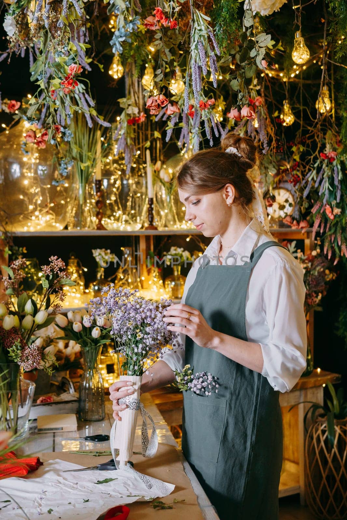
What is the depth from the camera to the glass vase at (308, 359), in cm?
282.4
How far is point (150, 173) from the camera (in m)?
2.561
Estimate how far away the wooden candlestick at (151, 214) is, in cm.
256.2
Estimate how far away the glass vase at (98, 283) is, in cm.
249.4
